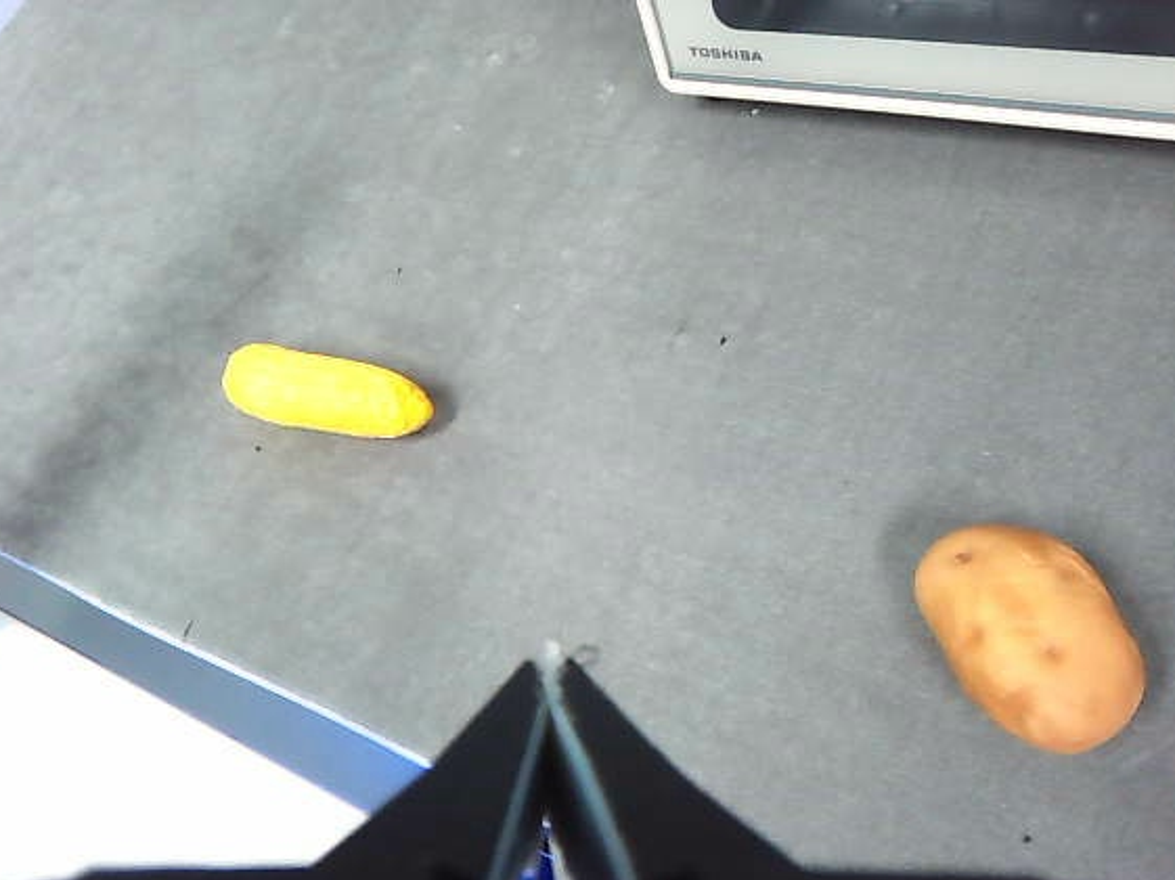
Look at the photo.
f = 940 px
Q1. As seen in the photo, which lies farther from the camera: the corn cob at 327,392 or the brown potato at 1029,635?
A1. The corn cob.

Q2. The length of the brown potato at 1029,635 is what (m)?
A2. About 0.089 m.

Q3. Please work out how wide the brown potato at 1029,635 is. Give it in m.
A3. About 0.061 m.

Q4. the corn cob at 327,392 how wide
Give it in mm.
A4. About 43 mm.

